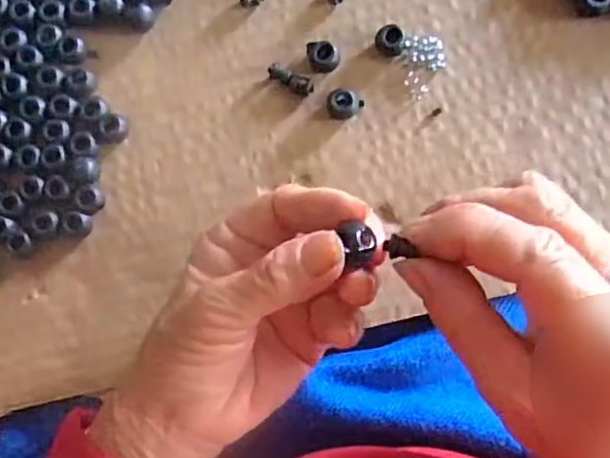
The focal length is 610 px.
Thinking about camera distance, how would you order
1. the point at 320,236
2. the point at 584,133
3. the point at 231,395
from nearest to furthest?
the point at 320,236, the point at 231,395, the point at 584,133

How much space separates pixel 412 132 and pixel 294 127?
6.0cm

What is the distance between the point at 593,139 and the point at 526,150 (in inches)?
1.21

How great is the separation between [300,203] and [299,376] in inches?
3.18

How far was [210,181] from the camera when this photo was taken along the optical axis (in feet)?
1.03

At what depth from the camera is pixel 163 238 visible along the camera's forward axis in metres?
0.31

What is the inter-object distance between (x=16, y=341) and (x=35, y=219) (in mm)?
65

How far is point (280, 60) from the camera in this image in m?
0.31

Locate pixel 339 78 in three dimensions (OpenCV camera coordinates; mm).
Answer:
(17, -76, 308)

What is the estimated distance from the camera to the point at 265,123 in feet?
1.03

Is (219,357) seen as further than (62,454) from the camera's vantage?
No

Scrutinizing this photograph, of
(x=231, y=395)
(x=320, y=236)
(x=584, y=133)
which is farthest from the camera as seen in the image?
(x=584, y=133)

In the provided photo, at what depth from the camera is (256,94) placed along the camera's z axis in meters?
0.31

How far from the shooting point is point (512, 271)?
18.2 cm

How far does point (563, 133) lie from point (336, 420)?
0.18m

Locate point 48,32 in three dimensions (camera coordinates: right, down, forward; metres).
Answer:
(-0.134, -0.102, 0.312)

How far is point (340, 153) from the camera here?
30.8 centimetres

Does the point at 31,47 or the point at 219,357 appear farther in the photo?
the point at 31,47

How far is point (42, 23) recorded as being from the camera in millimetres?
313

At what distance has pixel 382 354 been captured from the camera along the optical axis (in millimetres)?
300

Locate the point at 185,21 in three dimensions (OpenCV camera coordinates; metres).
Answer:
(-0.063, -0.109, 0.318)

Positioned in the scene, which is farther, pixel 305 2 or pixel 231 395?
pixel 305 2

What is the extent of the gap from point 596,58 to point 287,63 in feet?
0.49
